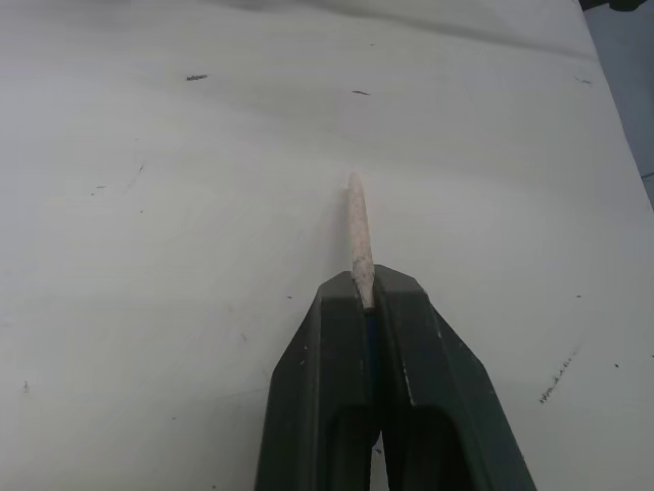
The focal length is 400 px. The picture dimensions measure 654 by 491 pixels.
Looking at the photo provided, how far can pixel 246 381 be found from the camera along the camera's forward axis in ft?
0.302

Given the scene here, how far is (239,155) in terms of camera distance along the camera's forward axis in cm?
12.9

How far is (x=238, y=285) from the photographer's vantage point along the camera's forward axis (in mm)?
105

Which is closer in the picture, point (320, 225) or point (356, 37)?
point (320, 225)

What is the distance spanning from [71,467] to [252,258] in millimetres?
60

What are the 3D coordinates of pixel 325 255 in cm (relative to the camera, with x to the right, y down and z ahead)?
(-0.1, 0.3, 11.1)

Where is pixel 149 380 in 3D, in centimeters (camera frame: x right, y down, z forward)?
(-4.1, 3.1, 9.1)

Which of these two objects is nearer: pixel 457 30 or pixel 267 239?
pixel 267 239

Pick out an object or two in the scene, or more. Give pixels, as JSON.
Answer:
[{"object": "lace", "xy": [358, 230]}]

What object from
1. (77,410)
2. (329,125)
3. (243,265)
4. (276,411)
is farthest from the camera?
(329,125)

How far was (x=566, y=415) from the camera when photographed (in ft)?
0.306

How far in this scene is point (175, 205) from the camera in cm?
11.7

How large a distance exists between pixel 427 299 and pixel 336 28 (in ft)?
0.467

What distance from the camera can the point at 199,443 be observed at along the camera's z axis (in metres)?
0.085

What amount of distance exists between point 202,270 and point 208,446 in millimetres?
43

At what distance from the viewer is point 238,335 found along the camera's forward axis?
0.321 ft

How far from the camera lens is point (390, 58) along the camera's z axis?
164 mm
